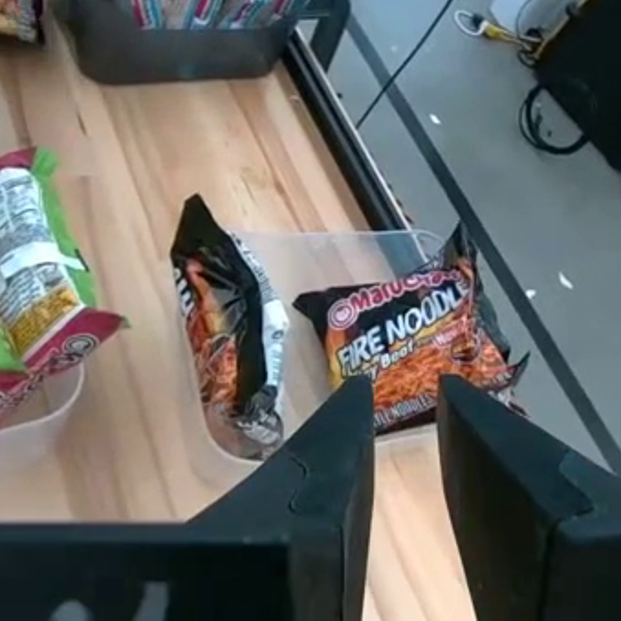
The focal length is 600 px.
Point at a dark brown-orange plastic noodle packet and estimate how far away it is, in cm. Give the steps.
Location: (409, 330)
Edges: (332, 383), (496, 313)
Size in pixels = √((496 - 332)² + (383 - 313)²) = 178 px
Physical size ≈ 11.7 cm
Distance = focal length · physical size / size in pixels = 600 · 11.7 / 178 = 39.4 cm
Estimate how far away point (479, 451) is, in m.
0.078
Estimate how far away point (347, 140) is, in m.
0.546
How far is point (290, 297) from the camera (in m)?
0.447
